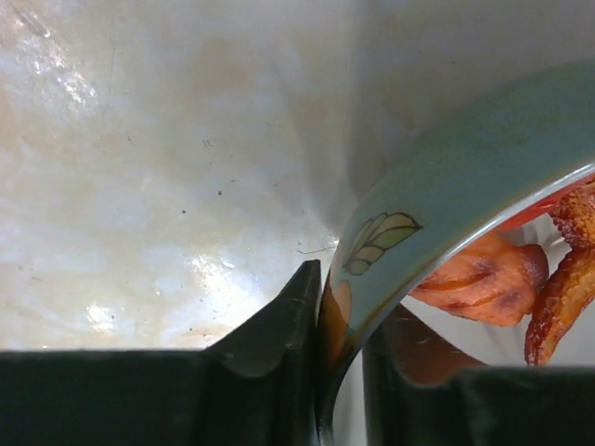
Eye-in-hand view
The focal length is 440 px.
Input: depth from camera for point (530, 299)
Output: 153 mm
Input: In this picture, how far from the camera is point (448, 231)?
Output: 71 mm
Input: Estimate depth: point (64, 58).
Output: 119 mm
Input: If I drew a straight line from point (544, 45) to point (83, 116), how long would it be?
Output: 135 mm
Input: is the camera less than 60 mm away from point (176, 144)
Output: no
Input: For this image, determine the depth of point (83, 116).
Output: 130 mm
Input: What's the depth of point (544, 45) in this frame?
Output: 122 mm
